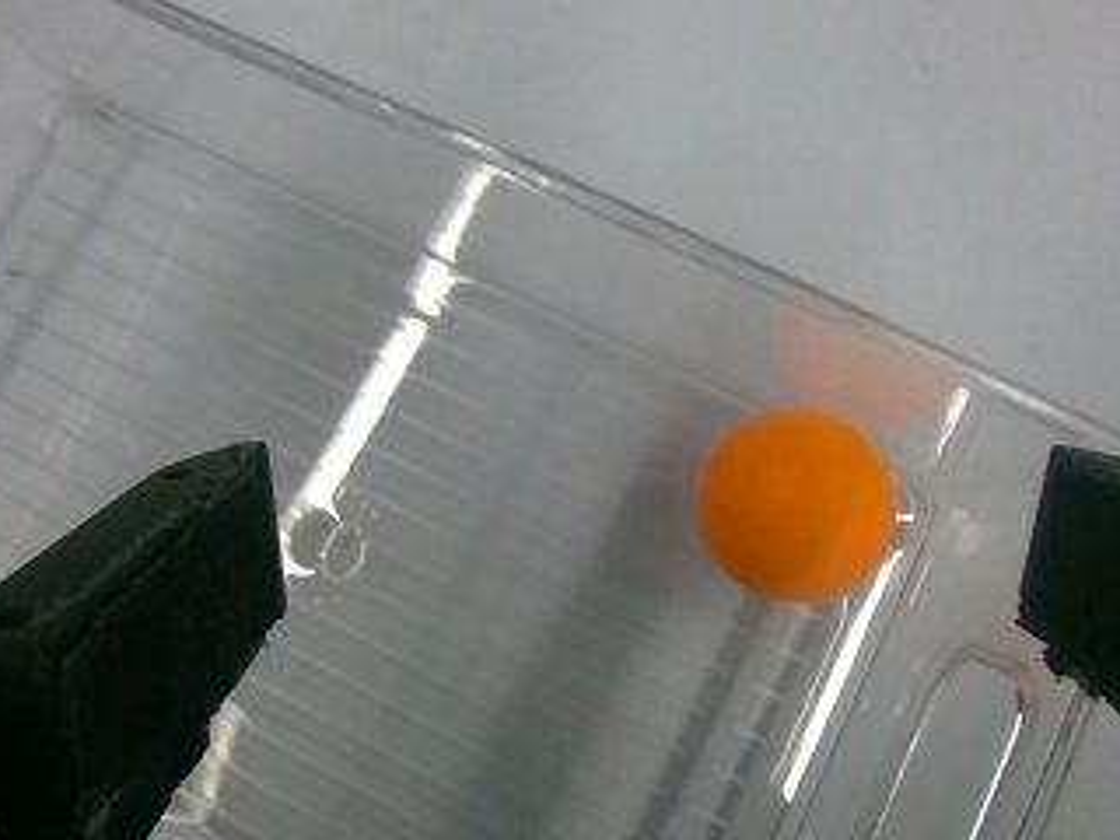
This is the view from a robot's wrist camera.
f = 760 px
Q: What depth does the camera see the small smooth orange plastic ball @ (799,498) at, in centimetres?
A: about 15.0 cm
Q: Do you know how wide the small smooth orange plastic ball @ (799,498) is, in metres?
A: about 0.039 m
